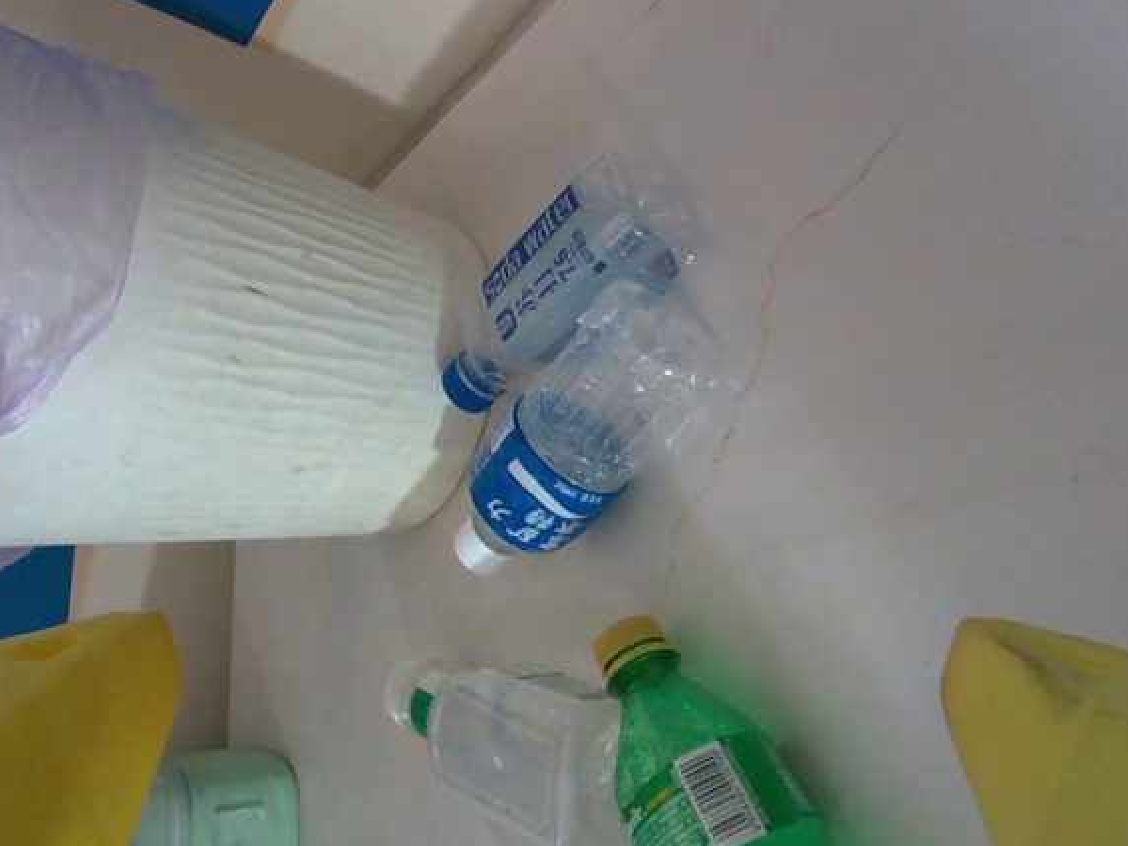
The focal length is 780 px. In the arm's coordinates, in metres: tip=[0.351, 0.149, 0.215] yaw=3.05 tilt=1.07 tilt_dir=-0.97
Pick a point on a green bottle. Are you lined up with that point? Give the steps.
Green bottle: pixel (705, 783)
Spot straight below the gripper: (1102, 623)
Offset right in the picture ~ -0.105 m
Offset up in the picture ~ -0.052 m
Picture right, in the arm's axes = (cos(yaw), sin(yaw)) = (cos(3.05), sin(3.05)) = (-0.996, 0.091)
Picture up, in the arm's axes = (-sin(yaw), cos(yaw)) = (-0.091, -0.996)
Move = offset right * picture right + offset up * picture up = -0.105 * (-0.996, 0.091) + (-0.052) * (-0.091, -0.996) = (0.109, 0.042) m
New position = tip + move = (0.351, 0.149) + (0.109, 0.042) = (0.460, 0.191) m
Distance to move = sqrt(0.109**2 + 0.042**2) = 0.117 m
Lined up (within 0.02 m)? 0.117 >= 0.02, so no
